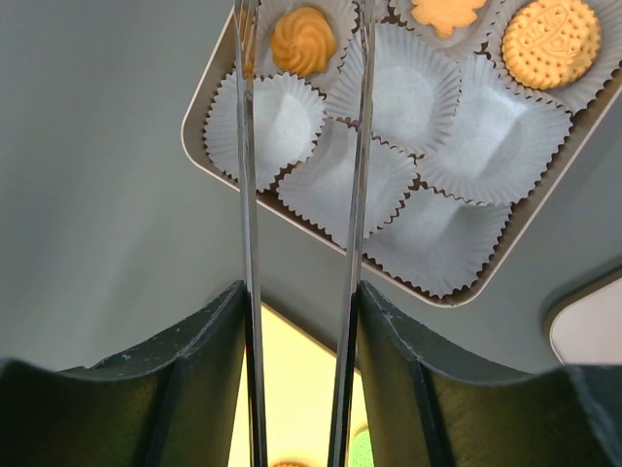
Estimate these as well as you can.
left or right: which way must the tray at pixel (586,121) be moved to line up with the gripper? Answer: Left.
with the round orange cookie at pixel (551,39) stationary, does the gripper need to move left to line up with it? Answer: No.
